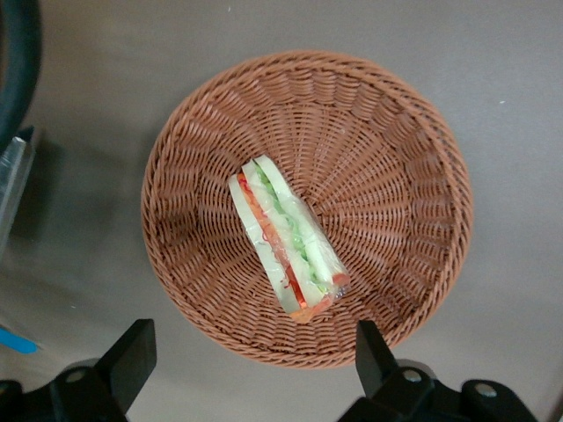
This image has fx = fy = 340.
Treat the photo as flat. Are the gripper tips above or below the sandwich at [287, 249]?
below
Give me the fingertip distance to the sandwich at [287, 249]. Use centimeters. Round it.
10
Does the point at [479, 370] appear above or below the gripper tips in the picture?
below
